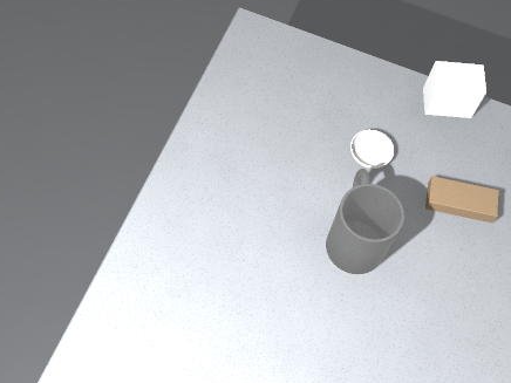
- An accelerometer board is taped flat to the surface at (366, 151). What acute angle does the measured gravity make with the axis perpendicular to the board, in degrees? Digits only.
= 0
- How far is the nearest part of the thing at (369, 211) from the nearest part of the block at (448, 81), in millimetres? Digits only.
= 156
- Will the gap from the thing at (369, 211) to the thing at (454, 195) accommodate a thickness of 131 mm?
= Nope.
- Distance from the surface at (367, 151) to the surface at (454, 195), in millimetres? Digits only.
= 118
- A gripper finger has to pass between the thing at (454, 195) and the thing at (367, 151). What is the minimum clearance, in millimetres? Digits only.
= 52
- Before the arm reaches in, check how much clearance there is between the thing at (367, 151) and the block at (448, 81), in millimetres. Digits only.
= 73
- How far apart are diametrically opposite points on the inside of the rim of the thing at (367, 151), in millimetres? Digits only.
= 51
